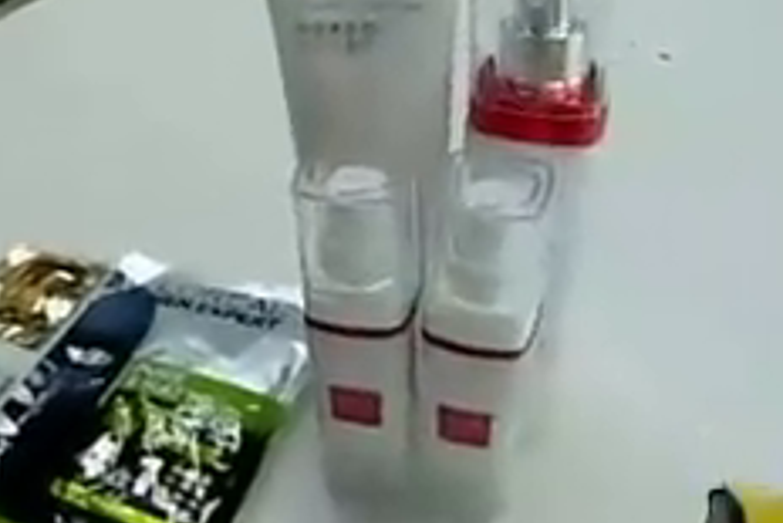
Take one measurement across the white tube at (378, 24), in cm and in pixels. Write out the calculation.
Actual size ≈ 5.1 cm
Endpoints: (272, 20), (454, 28)
Size in pixels = sqrt((454 - 272)^2 + (28 - 20)^2) = 182 px
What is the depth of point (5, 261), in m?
0.366
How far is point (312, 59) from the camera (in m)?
0.199
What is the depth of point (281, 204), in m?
0.386
